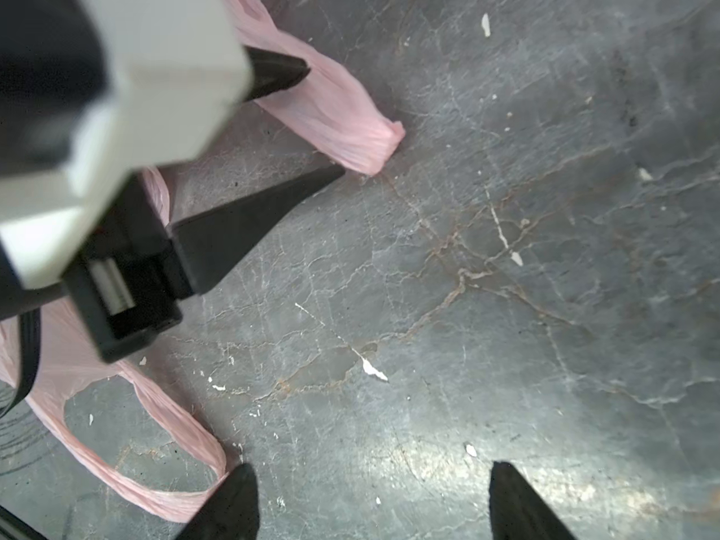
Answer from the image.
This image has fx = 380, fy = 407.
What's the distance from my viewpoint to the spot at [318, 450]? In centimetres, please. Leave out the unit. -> 21.0
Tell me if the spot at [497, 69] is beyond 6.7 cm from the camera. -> yes
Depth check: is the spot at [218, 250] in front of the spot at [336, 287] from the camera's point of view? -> yes
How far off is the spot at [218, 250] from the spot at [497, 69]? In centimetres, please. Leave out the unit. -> 12.5
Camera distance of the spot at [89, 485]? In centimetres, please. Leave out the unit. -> 37.9
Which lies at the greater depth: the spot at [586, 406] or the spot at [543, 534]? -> spot at [586, 406]
